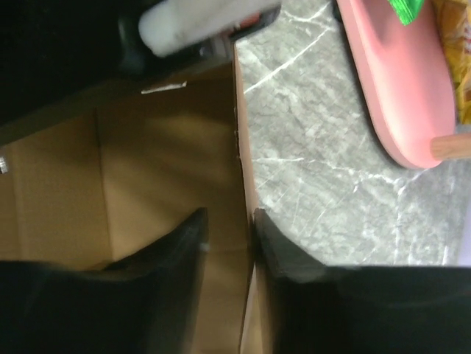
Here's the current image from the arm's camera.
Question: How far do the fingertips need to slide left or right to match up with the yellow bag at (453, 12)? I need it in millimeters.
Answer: Roughly 269mm right.

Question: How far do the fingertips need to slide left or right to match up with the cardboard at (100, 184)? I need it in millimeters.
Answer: Roughly 86mm left.

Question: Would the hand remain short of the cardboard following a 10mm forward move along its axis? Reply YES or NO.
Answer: YES

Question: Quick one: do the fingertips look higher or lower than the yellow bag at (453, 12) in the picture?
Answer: The fingertips are lower in the picture.

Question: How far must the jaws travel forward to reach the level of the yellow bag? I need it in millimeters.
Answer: 306mm in the pointing direction.

